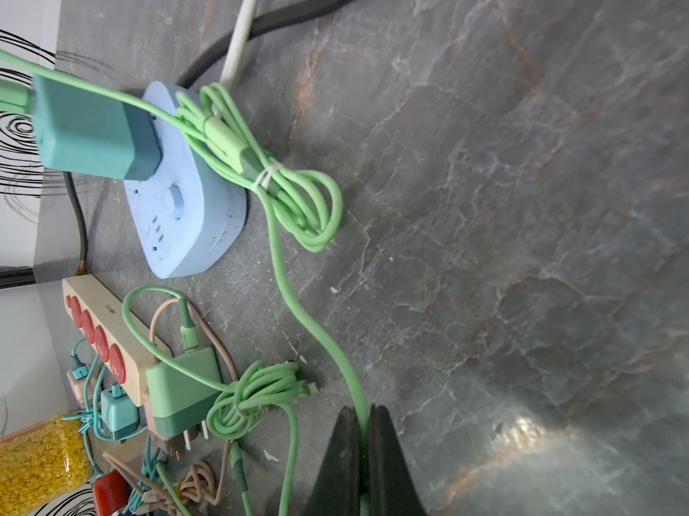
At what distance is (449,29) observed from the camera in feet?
0.325

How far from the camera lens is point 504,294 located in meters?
0.098

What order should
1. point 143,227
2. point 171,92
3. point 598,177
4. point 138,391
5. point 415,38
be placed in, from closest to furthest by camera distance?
1. point 598,177
2. point 415,38
3. point 171,92
4. point 143,227
5. point 138,391

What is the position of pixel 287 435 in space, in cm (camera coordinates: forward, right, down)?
(18.9, -3.6, 10.6)

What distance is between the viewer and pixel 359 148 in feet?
0.422

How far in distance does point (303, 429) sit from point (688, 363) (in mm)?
172

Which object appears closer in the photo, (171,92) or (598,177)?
(598,177)

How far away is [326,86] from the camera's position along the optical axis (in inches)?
5.33

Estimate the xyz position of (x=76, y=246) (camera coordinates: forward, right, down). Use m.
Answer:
(0.460, -0.400, -0.016)

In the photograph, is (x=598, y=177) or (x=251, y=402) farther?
(x=251, y=402)

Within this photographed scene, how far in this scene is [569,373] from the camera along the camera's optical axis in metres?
0.089

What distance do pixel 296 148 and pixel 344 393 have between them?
0.122m

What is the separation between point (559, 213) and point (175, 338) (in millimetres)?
304

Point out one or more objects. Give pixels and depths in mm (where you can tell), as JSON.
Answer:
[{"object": "green cable", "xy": [317, 330]}, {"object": "teal charger", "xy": [92, 134], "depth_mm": 152}, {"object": "blue socket block", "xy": [186, 201], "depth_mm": 169}]

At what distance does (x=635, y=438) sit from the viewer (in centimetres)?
8.1

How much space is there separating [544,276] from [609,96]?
1.99 inches

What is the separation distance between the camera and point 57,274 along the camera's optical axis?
1.862ft

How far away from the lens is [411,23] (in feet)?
0.352
